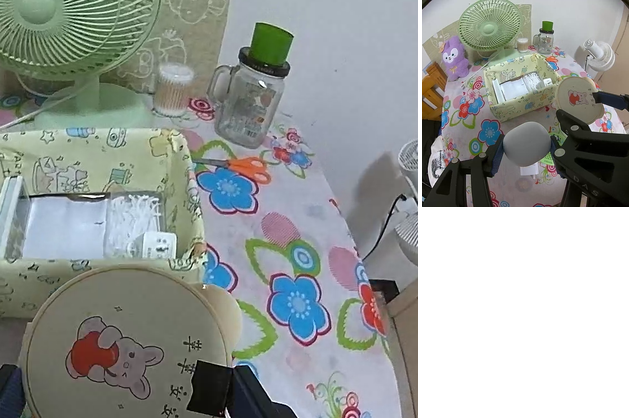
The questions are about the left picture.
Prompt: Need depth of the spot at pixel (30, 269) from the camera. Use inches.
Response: 7.9

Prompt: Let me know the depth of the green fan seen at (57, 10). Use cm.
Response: 25.5

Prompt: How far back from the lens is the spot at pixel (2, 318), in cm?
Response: 25.4

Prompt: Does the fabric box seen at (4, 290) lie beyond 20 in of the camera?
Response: Nope.

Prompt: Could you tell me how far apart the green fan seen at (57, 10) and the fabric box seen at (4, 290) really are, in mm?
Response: 254

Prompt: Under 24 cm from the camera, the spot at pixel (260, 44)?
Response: Nope.

